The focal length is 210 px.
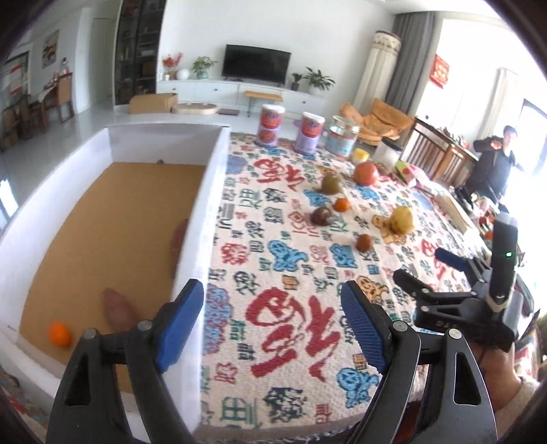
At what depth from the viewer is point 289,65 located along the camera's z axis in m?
2.206

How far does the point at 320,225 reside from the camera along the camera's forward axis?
378mm

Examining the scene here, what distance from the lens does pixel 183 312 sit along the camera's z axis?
0.083 m

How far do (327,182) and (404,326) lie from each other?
39.6 centimetres

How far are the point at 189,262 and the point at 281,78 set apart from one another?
2959 mm

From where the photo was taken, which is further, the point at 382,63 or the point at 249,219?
the point at 382,63

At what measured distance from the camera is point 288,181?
18.32 inches

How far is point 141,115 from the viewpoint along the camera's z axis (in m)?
2.069

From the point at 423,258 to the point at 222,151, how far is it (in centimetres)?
45.3

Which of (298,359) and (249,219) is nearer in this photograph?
(298,359)

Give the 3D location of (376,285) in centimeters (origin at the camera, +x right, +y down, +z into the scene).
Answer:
(17.1, 9.6, 30.3)

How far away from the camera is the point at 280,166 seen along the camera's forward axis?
1.670 feet

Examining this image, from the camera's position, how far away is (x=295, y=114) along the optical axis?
2.580m

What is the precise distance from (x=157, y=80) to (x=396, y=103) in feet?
10.478

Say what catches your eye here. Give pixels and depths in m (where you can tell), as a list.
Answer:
- reddish-brown sweet potato (118, 307): 0.175 m
- big white-walled cardboard box (204, 191): 0.231 m
- small round orange mandarin (59, 335)

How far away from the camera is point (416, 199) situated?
0.565 m

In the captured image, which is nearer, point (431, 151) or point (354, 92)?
point (431, 151)

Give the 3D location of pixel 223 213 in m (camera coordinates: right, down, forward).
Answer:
(-0.080, -0.022, 0.355)
